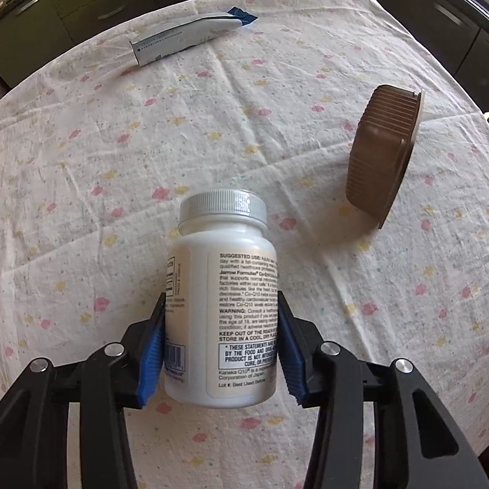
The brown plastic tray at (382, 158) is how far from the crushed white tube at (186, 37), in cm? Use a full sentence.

The crushed white tube at (186, 37) and the brown plastic tray at (382, 158) are 20.2 centimeters apart.

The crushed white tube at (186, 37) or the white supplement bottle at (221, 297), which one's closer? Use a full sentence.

Checking the white supplement bottle at (221, 297) against the crushed white tube at (186, 37), the one with less depth is the white supplement bottle.

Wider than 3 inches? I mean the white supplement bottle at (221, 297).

No

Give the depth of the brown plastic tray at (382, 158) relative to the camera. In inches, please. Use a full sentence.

In this image, the depth of the brown plastic tray at (382, 158) is roughly 3.6 inches.

